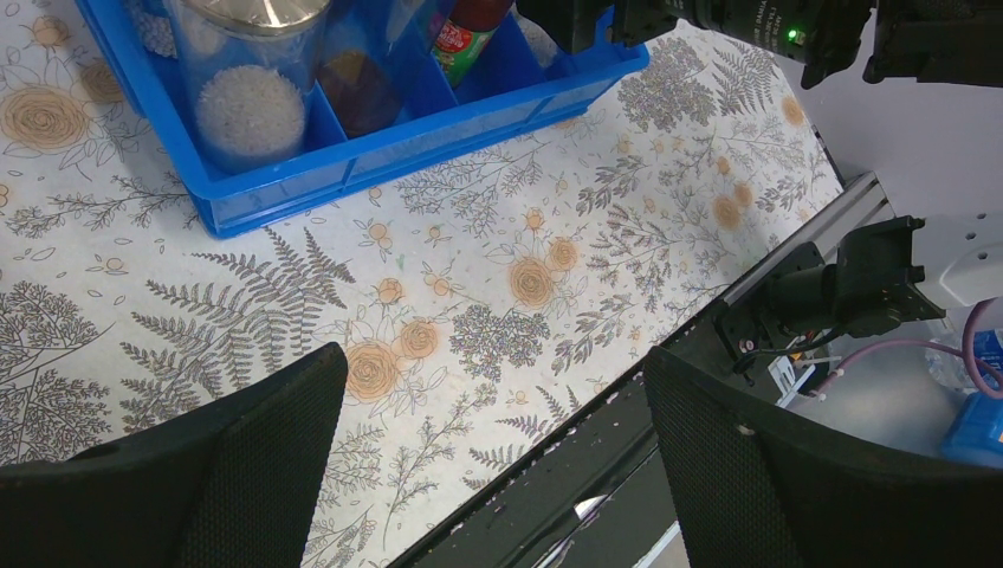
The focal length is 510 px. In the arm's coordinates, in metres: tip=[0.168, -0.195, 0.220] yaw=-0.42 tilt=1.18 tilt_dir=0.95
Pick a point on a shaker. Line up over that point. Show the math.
Shaker: at (245, 40)
Going straight down, the gripper lands at: (360, 391)
Offset right in the image ≈ -0.083 m
Offset up in the image ≈ 0.130 m
Image right, in the arm's axes = (cos(yaw), sin(yaw)) = (cos(-0.42), sin(-0.42)) = (0.913, -0.408)
Image up, in the arm's axes = (-sin(yaw), cos(yaw)) = (0.408, 0.913)
Move = offset right × image right + offset up × image up = -0.083 × (0.913, -0.408) + 0.130 × (0.408, 0.913) = (-0.023, 0.153) m
Goal = tip + move = (0.168, -0.195) + (-0.023, 0.153) = (0.145, -0.042) m
Distance to move = √((-0.023)² + 0.153²) = 0.155 m
Already lined up (within 0.02 m)? 0.155 ≥ 0.02, so no
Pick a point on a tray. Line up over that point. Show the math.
Tray: at (513, 97)
Going straight down, the gripper lands at: (360, 391)
Offset right in the image ≈ 0.070 m
Offset up in the image ≈ 0.188 m
Image right, in the arm's axes = (cos(yaw), sin(yaw)) = (cos(-0.42), sin(-0.42)) = (0.913, -0.408)
Image up, in the arm's axes = (-sin(yaw), cos(yaw)) = (0.408, 0.913)
Move = offset right × image right + offset up × image up = 0.070 × (0.913, -0.408) + 0.188 × (0.408, 0.913) = (0.141, 0.143) m
Goal = tip + move = (0.168, -0.195) + (0.141, 0.143) = (0.309, -0.052) m
Distance to move = √(0.141² + 0.143²) = 0.201 m
Already lined up (within 0.02 m)? 0.201 ≥ 0.02, so no
